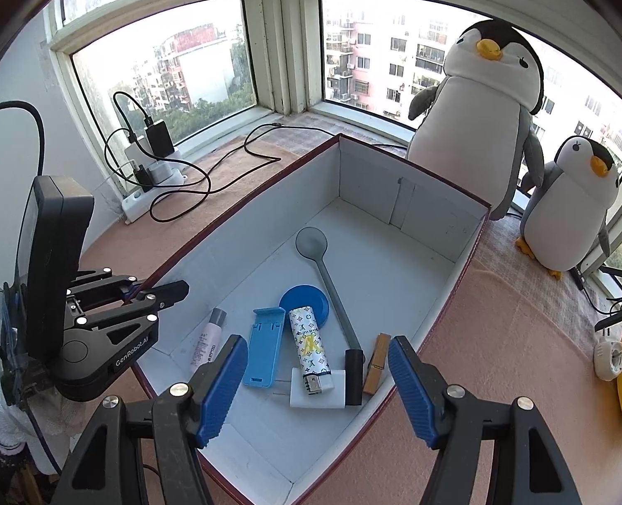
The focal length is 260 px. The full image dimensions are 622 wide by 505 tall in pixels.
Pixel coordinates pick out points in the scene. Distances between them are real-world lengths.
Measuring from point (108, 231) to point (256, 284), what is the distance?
0.333 meters

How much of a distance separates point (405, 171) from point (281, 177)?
0.430 ft

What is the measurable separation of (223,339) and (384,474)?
0.210m

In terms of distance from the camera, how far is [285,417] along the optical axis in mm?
197

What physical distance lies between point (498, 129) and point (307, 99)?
0.447m

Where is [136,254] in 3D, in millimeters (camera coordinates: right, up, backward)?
(-266, 2, -325)

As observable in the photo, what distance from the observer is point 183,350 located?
9.33 inches

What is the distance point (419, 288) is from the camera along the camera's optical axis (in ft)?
0.878

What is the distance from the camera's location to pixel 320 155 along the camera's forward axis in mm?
272

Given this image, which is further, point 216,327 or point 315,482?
point 216,327

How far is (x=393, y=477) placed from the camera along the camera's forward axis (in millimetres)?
153

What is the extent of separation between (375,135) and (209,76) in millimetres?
379

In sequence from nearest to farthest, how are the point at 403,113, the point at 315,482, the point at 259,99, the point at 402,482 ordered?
the point at 315,482 → the point at 402,482 → the point at 403,113 → the point at 259,99

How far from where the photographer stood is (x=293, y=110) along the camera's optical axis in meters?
0.560

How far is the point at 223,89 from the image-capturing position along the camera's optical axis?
18.31 inches

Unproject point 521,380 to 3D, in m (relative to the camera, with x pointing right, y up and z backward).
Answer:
(0.241, -0.140, -0.188)

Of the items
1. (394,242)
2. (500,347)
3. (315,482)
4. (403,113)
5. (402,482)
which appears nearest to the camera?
(315,482)

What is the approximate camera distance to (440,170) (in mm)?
309

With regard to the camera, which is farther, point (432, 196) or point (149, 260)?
point (149, 260)

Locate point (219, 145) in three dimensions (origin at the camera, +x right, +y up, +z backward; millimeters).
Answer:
(-193, 228, -483)

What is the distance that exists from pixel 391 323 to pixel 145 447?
12.07 inches

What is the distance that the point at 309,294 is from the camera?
10.03 inches

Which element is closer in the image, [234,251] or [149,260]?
[234,251]
